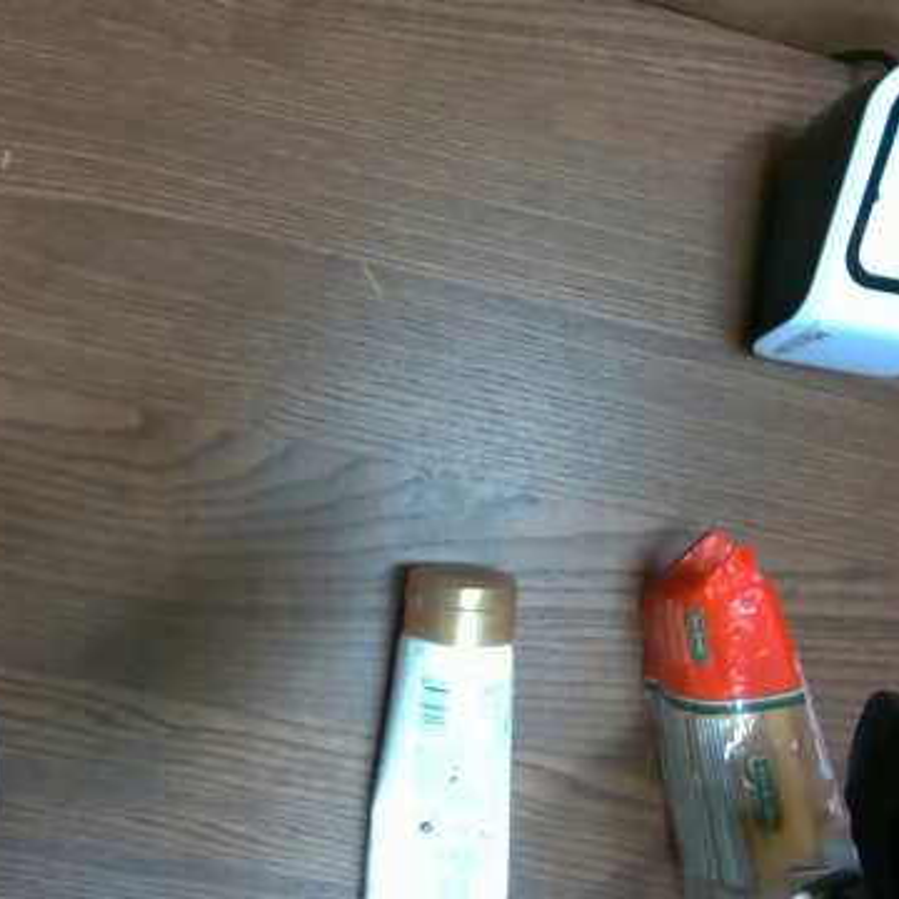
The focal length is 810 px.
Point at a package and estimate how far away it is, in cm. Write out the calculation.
Pixel: (745, 765)
Edge pixels: (657, 731), (809, 703)
Span in pixels = √((809 − 657)² + (731 − 703)²) = 155 px
True span ≈ 6.8 cm
Depth = focal length × true span ÷ span in pixels = 810 × 6.8 ÷ 155 = 35.5 cm
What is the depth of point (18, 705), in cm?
35.4
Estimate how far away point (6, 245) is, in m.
0.363
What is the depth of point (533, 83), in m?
0.399
